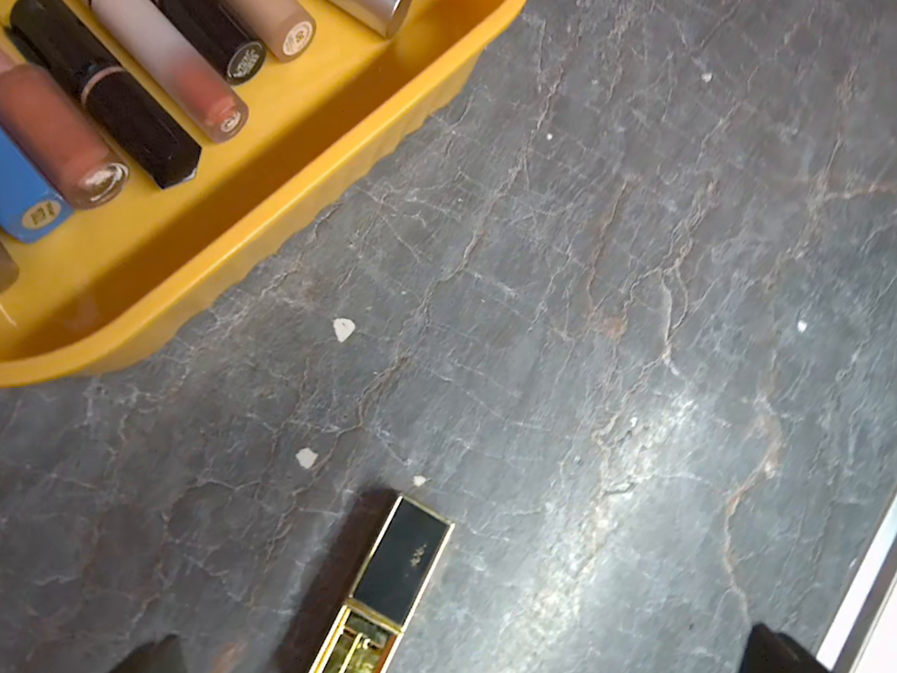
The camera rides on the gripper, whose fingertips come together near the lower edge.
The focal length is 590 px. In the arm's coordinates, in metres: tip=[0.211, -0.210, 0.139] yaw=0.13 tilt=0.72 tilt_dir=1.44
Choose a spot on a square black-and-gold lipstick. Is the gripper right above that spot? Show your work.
Square black-and-gold lipstick: at (371, 620)
Going straight down, the gripper lands at: (392, 567)
Offset right in the image ≈ -0.006 m
Offset up in the image ≈ -0.016 m
Image right, in the arm's axes = (cos(yaw), sin(yaw)) = (cos(0.13), sin(0.13)) = (0.992, 0.130)
Image up, in the arm's axes = (-sin(yaw), cos(yaw)) = (-0.130, 0.992)
Move = offset right × image right + offset up × image up = -0.006 × (0.992, 0.130) + (-0.016) × (-0.130, 0.992) = (-0.004, -0.017) m
Target = tip + move = (0.211, -0.210) + (-0.004, -0.017) = (0.207, -0.227) m
Distance to move = √((-0.004)² + (-0.017)²) = 0.017 m
Lined up (within 0.02 m)? 0.017 < 0.02, so yes
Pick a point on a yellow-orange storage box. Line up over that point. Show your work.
Yellow-orange storage box: at (268, 224)
Going straight down, the gripper lands at: (392, 567)
Offset right in the image ≈ -0.042 m
Offset up in the image ≈ 0.094 m
Image right, in the arm's axes = (cos(yaw), sin(yaw)) = (cos(0.13), sin(0.13)) = (0.992, 0.130)
Image up, in the arm's axes = (-sin(yaw), cos(yaw)) = (-0.130, 0.992)
Move = offset right × image right + offset up × image up = -0.042 × (0.992, 0.130) + 0.094 × (-0.130, 0.992) = (-0.054, 0.088) m
Target = tip + move = (0.211, -0.210) + (-0.054, 0.088) = (0.157, -0.122) m
Distance to move = √((-0.054)² + 0.088²) = 0.103 m
Lined up already (within 0.02 m)? 0.103 ≥ 0.02, so no
